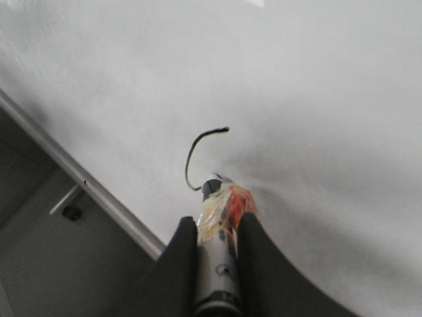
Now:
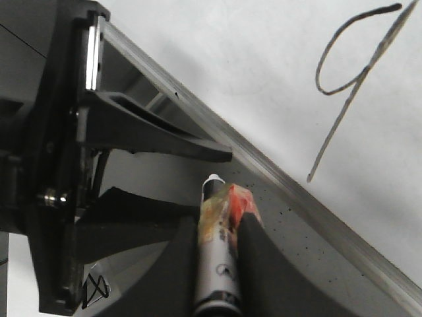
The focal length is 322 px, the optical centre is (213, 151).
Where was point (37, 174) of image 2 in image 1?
out of view
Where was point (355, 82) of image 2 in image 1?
hidden
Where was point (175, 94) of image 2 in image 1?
[83, 182]
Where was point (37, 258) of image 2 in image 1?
moved
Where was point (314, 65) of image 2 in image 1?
[183, 166]
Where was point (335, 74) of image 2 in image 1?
[198, 174]
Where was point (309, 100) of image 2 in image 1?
[185, 193]
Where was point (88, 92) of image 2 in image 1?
moved
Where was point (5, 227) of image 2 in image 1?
moved
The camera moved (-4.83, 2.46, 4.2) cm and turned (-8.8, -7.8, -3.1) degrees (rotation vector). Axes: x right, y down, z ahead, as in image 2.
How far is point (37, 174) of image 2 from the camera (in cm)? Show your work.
In image 1: out of view, so can't triangulate
Depth ~ 14.6 cm
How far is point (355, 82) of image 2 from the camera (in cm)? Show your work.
In image 1: hidden, so can't triangulate
Depth ~ 17.6 cm
